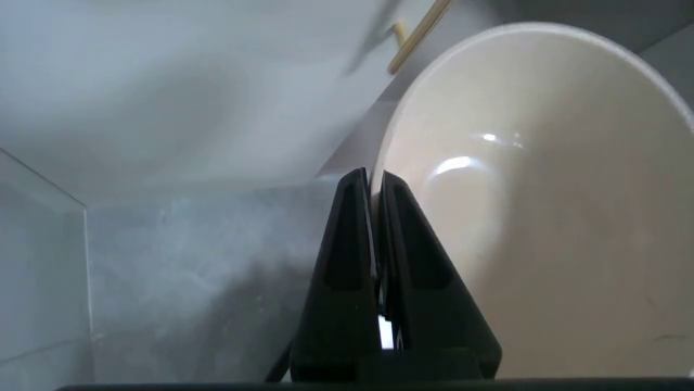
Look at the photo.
The distance from the camera to the point at 229,353 comes out to 717 mm.
The point at 120,277 lies at roughly 678 mm from the camera.
A string stretched from the point at 110,284 to the point at 229,353 would measure 266 mm.
The point at 82,266 appears at a camera distance of 638 mm.
Of the point at 38,86 and the point at 333,166, the lower depth value goes to the point at 38,86.
The photo places the point at 110,284 at a depth of 669 mm.
The photo places the point at 376,25 at a depth of 295 mm.
